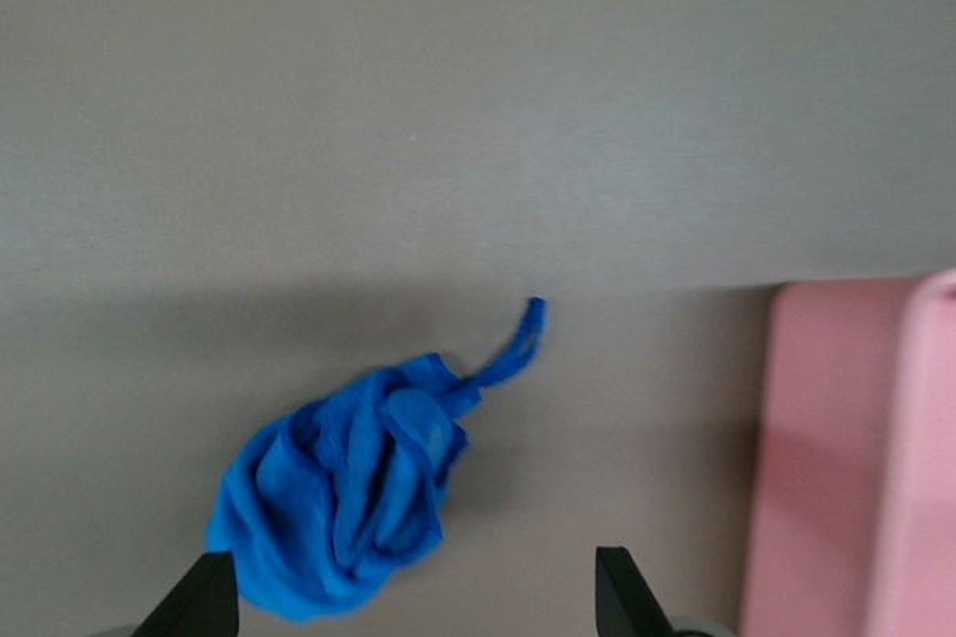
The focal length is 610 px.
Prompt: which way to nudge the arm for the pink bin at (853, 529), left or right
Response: Right.

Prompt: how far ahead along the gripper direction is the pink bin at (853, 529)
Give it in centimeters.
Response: 3.9 cm.

